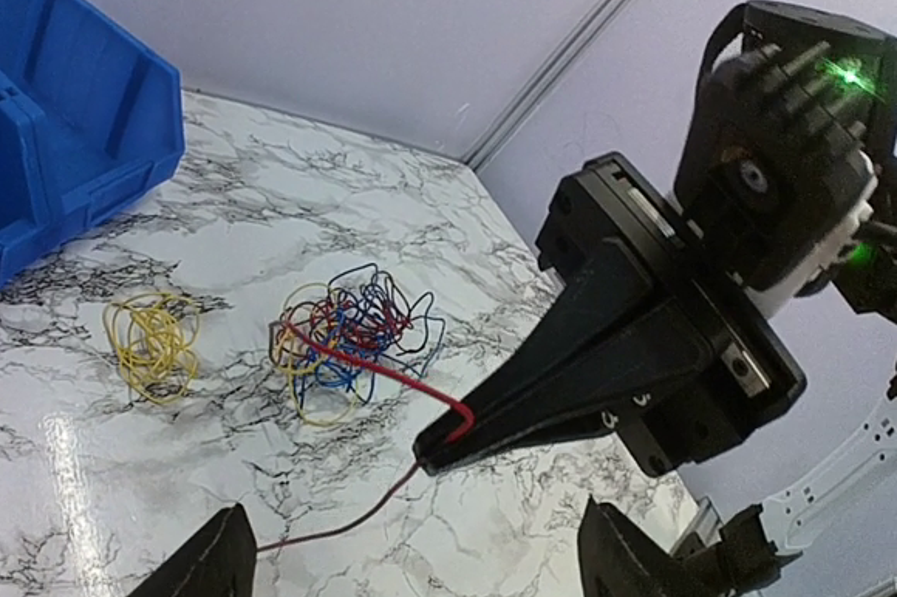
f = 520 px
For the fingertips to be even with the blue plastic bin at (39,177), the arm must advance 7.6 inches.
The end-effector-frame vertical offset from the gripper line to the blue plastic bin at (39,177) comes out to 1.1 inches up.
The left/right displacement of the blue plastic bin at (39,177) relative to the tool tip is 8.9 inches left.
